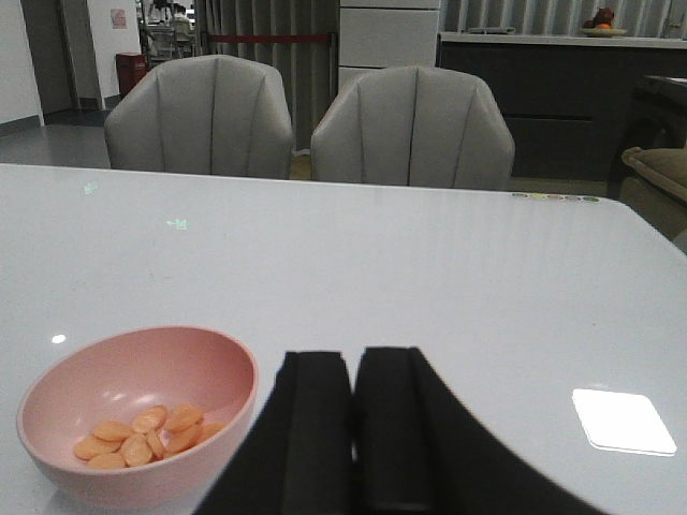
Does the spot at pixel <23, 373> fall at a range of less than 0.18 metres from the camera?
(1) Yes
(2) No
2
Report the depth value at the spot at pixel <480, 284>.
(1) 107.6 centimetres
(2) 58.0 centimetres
2
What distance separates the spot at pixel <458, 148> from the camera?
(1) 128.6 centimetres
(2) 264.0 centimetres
1
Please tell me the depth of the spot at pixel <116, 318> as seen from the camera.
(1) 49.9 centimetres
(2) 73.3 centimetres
1
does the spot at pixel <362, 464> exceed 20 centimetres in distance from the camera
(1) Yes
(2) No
2
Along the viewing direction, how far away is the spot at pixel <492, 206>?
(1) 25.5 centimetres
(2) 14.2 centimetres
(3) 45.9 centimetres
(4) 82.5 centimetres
4
